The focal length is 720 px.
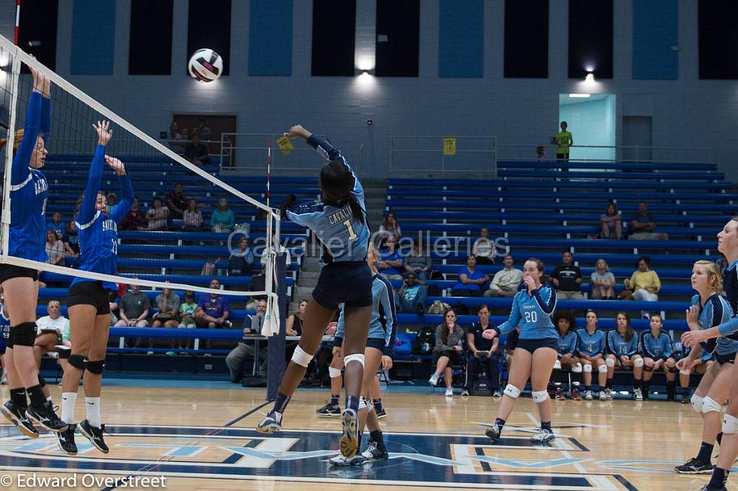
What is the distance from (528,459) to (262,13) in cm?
1766

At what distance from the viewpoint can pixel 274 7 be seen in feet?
68.6

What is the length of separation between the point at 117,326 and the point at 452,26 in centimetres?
1302

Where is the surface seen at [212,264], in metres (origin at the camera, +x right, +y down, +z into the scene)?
(-3.01, 0.37, 13.84)

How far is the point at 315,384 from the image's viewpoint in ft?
40.8

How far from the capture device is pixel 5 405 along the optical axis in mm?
4832

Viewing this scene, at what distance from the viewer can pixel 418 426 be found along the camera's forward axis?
8023 mm

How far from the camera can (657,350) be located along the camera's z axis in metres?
12.1

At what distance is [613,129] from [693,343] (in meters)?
16.8

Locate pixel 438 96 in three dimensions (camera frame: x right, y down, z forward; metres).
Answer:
(2.00, -4.30, 20.64)

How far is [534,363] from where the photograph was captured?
731 centimetres

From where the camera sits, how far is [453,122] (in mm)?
20547

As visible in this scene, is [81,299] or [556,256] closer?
[81,299]

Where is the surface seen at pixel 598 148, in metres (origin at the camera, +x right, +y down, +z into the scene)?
(7.03, -2.97, 21.97)

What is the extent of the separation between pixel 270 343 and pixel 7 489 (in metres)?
5.26

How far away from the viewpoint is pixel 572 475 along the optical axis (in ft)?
18.0

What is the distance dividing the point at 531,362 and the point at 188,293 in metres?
7.96

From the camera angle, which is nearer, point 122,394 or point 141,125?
point 122,394

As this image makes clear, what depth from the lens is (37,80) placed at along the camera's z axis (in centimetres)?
488

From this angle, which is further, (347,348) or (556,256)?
(556,256)

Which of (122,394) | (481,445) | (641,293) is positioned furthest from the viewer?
(641,293)

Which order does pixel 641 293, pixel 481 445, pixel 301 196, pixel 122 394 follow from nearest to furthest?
pixel 481 445 → pixel 122 394 → pixel 641 293 → pixel 301 196

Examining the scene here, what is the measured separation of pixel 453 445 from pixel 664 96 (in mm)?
16898
